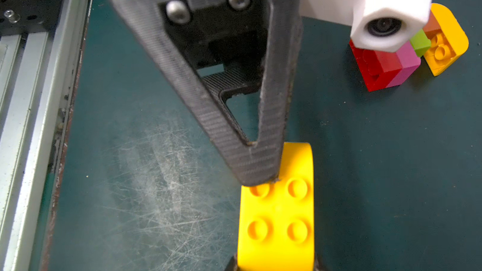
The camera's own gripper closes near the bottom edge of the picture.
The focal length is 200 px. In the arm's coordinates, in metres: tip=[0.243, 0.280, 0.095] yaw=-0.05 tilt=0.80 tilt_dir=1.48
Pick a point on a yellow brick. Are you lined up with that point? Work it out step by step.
Yellow brick: pixel (277, 219)
Where the gripper would land if it went straight down: (269, 268)
Error right in the picture ≈ 0.002 m
Error up in the picture ≈ 0.020 m
Picture right, in the arm's axes = (cos(yaw), sin(yaw)) = (cos(-0.05), sin(-0.05)) = (0.999, -0.050)
Picture up, in the arm's axes = (-sin(yaw), cos(yaw)) = (0.050, 0.999)
Move = error right × picture right + error up × picture up = 0.002 × (0.999, -0.050) + 0.020 × (0.050, 0.999) = (0.003, 0.020) m
New position = tip + move = (0.243, 0.280) + (0.003, 0.020) = (0.246, 0.300) m
Length of the move = √(0.003² + 0.020²) = 0.02022 m
Lined up (within 0.02 m)? 0.02022 ≥ 0.02, so no
